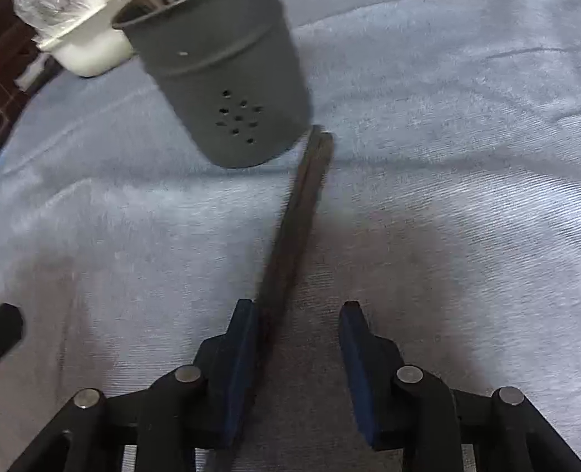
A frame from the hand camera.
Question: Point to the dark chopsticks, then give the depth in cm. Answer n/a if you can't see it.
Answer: (299, 210), 15.7 centimetres

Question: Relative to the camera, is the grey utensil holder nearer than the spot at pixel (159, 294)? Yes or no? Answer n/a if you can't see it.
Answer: yes

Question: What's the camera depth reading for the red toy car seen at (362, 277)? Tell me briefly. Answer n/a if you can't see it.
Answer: n/a

